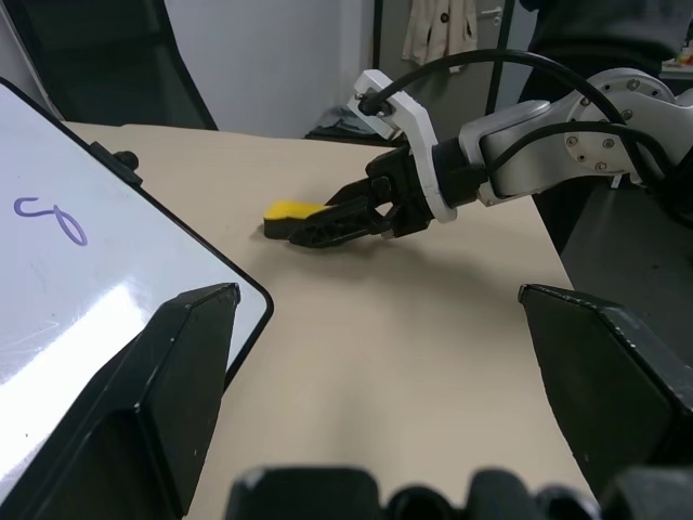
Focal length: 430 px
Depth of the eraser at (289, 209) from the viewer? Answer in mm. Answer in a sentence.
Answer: In this image, the depth of the eraser at (289, 209) is roughly 344 mm.
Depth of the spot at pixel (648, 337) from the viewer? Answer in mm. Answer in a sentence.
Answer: In this image, the depth of the spot at pixel (648, 337) is roughly 68 mm.
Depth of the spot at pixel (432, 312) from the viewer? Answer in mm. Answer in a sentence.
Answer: In this image, the depth of the spot at pixel (432, 312) is roughly 285 mm.
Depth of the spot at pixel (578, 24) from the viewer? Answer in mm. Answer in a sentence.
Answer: In this image, the depth of the spot at pixel (578, 24) is roughly 924 mm.
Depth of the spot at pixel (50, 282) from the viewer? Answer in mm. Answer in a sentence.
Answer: In this image, the depth of the spot at pixel (50, 282) is roughly 168 mm.
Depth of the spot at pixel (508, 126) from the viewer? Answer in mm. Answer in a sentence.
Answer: In this image, the depth of the spot at pixel (508, 126) is roughly 267 mm.
